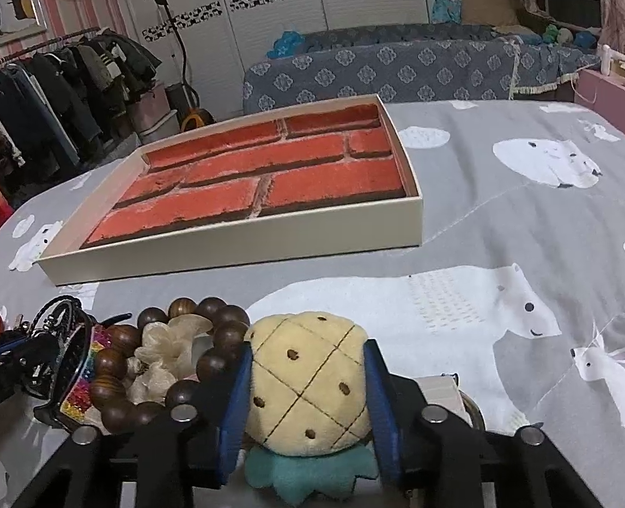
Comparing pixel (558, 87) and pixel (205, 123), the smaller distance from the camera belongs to pixel (558, 87).
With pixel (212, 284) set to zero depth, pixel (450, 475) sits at -161 millimetres.
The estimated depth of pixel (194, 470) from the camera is 58 millimetres.
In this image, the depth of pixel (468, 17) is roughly 2440 millimetres.
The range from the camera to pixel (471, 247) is 186 millimetres.
